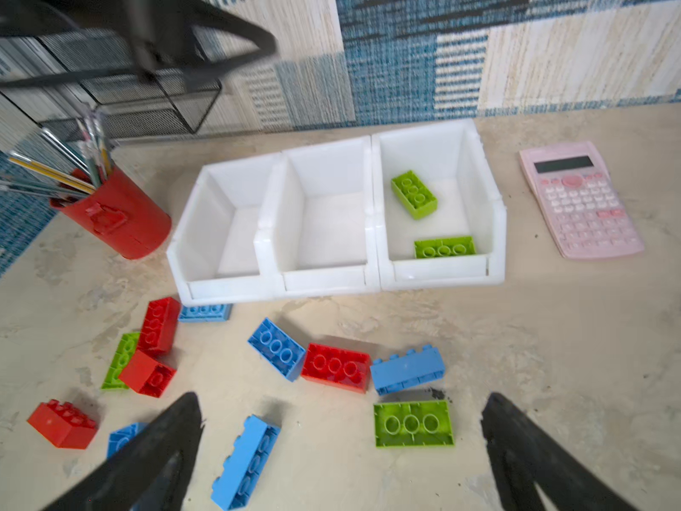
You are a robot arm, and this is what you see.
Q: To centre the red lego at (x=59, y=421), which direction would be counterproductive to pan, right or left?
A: Right
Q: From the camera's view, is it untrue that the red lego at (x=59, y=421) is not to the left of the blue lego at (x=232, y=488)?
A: Yes
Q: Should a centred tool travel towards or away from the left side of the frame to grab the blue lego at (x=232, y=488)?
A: Towards
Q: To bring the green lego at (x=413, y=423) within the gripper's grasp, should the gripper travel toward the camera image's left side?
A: No
